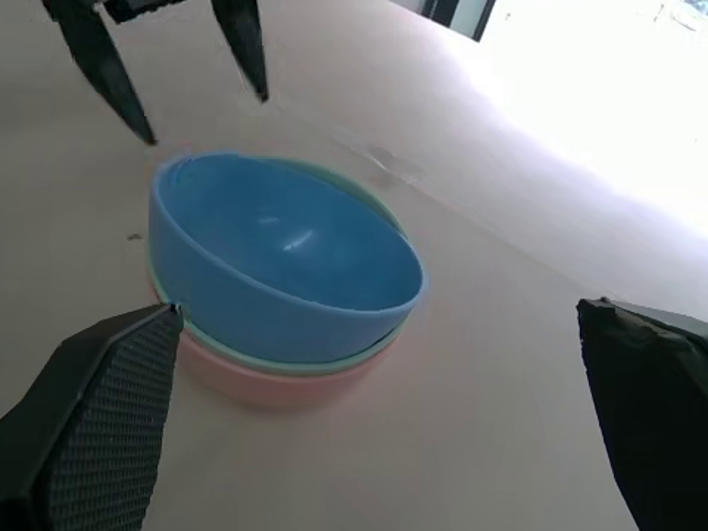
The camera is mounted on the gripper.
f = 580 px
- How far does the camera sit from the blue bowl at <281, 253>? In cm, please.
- approximately 32.2 cm
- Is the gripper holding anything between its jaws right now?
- No, its jaws are open.
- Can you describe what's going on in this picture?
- A stack of nested bowls sits on a pale surface, with a blue one tilted on top, a pale green one beneath it and a pink one at the bottom. Dark gripper parts show at the left and right edges, and two dark pointed prongs show at the top. Bright light washes out the upper right corner.
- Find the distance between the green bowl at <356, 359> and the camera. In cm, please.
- approximately 26.2 cm
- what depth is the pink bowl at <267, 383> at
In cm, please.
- approximately 25.0 cm
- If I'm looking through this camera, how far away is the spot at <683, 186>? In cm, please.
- approximately 58.9 cm
